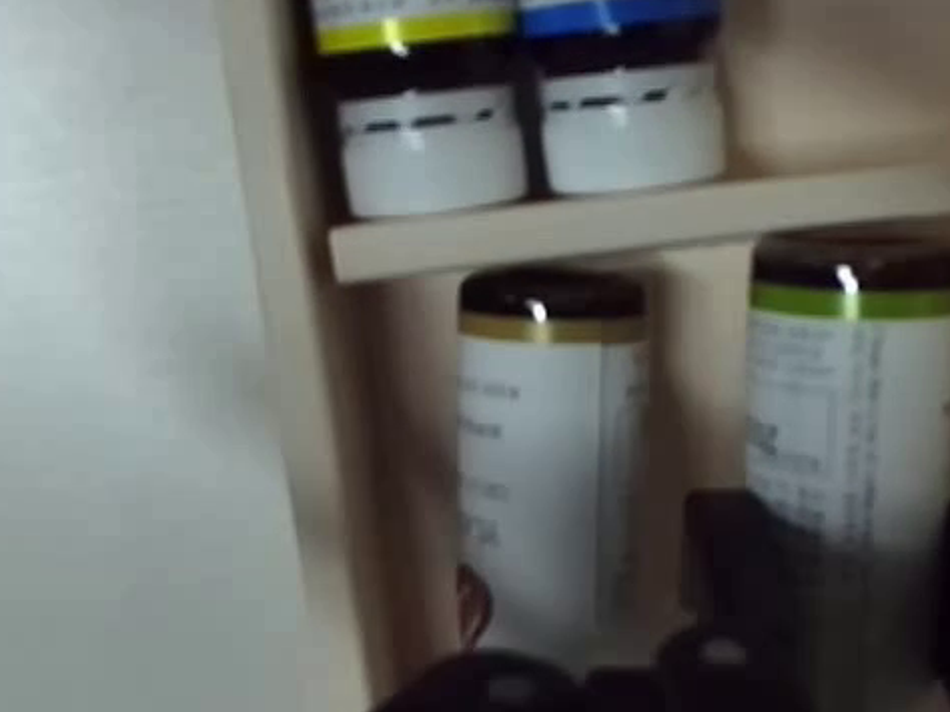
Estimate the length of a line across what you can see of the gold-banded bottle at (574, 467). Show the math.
Real size ≈ 2.3 cm
Edges: (457, 466), (644, 469)
Size in the image = sqrt((644 - 457)^2 + (469 - 466)^2) = 187 px
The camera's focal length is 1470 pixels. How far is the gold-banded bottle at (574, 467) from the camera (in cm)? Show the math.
Depth = focal length * real size / size in the image = 1470 * 2.3 / 187 = 18.1 cm
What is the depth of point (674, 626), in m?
0.201
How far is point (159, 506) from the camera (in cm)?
20.1
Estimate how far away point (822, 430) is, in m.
0.162
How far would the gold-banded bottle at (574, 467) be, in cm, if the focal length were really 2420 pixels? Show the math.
Depth = focal length * real size / size in the image = 2420 * 2.3 / 187 = 29.8 cm
